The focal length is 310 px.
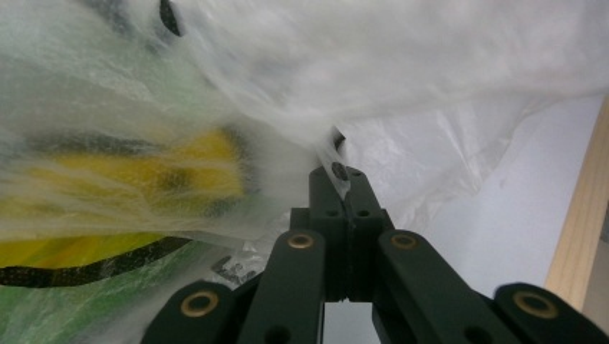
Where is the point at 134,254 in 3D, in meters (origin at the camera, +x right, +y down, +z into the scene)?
(-0.058, 0.028, 0.105)

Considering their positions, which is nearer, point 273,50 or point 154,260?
point 154,260

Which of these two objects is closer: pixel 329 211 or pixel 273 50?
pixel 329 211

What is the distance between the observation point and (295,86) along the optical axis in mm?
188

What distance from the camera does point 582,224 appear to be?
0.177m

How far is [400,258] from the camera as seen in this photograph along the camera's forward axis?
0.217 ft

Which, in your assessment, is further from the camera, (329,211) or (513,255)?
(513,255)

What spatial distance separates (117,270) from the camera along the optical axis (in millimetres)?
100

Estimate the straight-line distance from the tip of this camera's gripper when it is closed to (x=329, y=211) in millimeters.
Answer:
29

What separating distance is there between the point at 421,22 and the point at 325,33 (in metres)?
0.077

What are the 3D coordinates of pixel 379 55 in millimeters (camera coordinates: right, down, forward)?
(51, -80, 211)

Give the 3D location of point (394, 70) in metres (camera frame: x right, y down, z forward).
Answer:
(0.061, -0.069, 0.212)

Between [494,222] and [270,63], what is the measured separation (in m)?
0.160

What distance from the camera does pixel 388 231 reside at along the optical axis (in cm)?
7.6

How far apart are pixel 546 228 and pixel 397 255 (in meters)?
0.156

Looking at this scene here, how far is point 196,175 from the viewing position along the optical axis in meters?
0.127

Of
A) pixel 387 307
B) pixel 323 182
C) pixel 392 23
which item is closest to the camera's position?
pixel 387 307

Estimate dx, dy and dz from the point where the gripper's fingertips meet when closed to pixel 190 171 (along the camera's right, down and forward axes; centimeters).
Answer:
(-5.6, -0.8, 1.3)

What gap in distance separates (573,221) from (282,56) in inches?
7.69

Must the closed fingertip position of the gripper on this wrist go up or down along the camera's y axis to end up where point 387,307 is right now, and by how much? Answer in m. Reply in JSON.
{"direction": "down", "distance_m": 0.025}

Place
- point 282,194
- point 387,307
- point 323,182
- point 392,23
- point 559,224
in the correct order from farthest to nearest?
point 392,23, point 559,224, point 282,194, point 323,182, point 387,307

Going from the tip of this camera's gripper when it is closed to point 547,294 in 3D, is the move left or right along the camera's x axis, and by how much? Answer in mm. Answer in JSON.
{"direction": "right", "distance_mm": 35}

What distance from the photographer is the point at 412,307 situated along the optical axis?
0.181 ft

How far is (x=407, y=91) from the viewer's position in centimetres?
20.9

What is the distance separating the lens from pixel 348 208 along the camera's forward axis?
85mm
